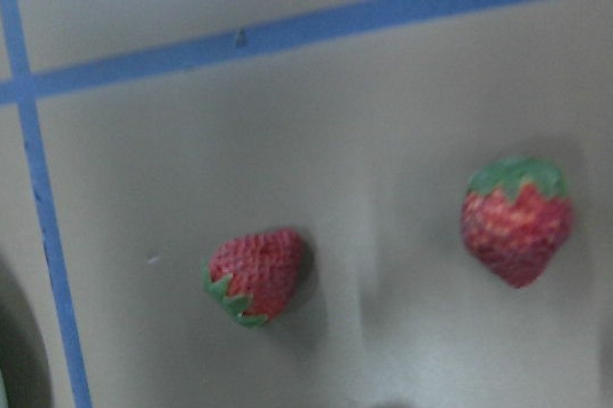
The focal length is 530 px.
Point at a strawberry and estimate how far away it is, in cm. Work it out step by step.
Location: (518, 209)
Edge pixels: (480, 260), (551, 165)
Size in pixels = √((551 − 480)² + (260 − 165)²) = 119 px
True size ≈ 3.2 cm
Distance = focal length × true size ÷ size in pixels = 530 × 3.2 ÷ 119 = 14.3 cm
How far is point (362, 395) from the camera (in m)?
0.20
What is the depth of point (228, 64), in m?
0.19
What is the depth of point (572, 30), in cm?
15.6
